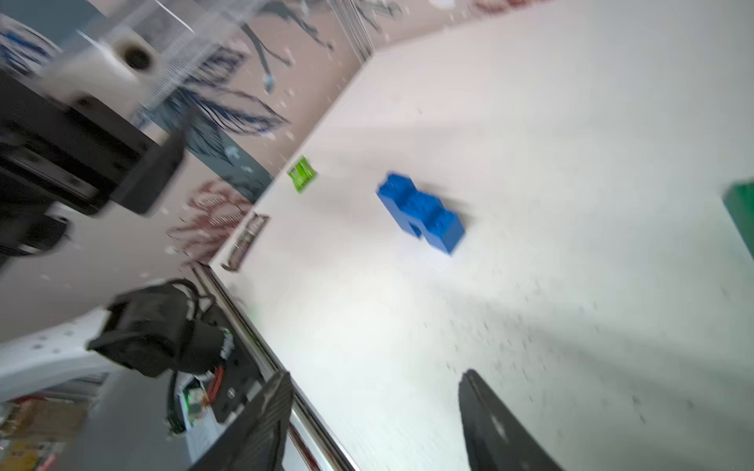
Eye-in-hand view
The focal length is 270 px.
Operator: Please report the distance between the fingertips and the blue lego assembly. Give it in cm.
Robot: 20.0 cm
